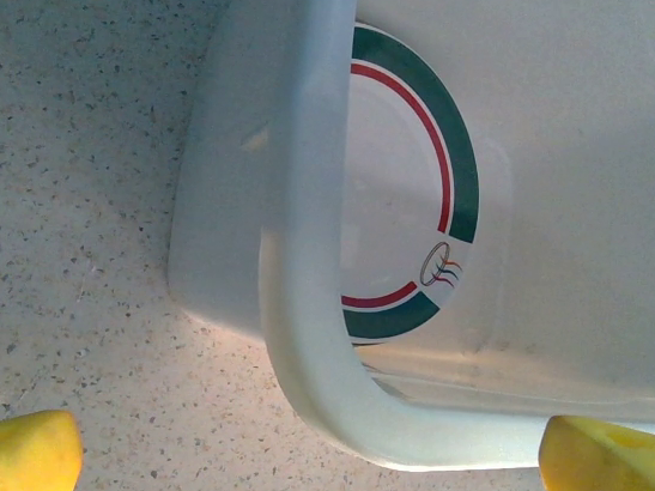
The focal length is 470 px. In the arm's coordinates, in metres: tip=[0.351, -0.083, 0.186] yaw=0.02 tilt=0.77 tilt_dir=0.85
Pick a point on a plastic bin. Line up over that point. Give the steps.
Plastic bin: at (309, 223)
Going straight down, the gripper lands at: (308, 440)
Offset right in the image ~ -0.003 m
Offset up in the image ~ 0.042 m
Image right, in the arm's axes = (cos(yaw), sin(yaw)) = (cos(0.02), sin(0.02)) = (1.000, 0.020)
Image up, in the arm's axes = (-sin(yaw), cos(yaw)) = (-0.020, 1.000)
Move = offset right * image right + offset up * image up = -0.003 * (1.000, 0.020) + 0.042 * (-0.020, 1.000) = (-0.004, 0.042) m
New position = tip + move = (0.351, -0.083) + (-0.004, 0.042) = (0.347, -0.041) m
Length of the move = sqrt((-0.004)**2 + 0.042**2) = 0.042 m
Already lined up (within 0.02 m)? 0.042 >= 0.02, so no
